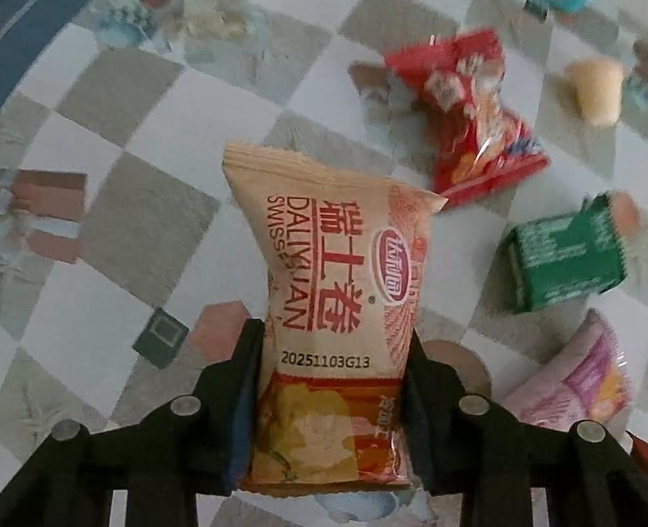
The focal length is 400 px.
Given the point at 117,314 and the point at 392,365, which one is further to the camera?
the point at 117,314

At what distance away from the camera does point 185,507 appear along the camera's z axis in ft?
0.177

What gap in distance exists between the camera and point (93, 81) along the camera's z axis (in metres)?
0.199

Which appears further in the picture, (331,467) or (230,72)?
(230,72)

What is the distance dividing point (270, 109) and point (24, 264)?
162 mm

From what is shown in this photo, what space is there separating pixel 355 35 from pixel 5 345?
273 mm

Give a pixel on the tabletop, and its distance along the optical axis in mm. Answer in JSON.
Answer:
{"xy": [116, 196], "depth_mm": 187}

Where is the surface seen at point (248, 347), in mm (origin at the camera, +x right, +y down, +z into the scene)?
(-18, 21, 97)

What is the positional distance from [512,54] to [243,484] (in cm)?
27.7

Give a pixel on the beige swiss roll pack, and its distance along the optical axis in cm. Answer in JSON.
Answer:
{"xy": [336, 301], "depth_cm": 9.1}

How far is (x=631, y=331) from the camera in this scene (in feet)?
0.624

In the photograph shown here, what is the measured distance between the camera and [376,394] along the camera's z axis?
9.1 centimetres

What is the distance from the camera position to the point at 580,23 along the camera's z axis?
0.237 metres

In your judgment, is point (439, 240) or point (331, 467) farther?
point (439, 240)

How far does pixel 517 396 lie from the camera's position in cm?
16.1

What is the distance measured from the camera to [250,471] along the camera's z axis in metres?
0.088

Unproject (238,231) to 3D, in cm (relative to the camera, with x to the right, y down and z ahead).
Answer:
(-4.1, -1.5, 18.8)

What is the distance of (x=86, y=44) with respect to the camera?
0.668 ft

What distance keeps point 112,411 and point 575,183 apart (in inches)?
11.12
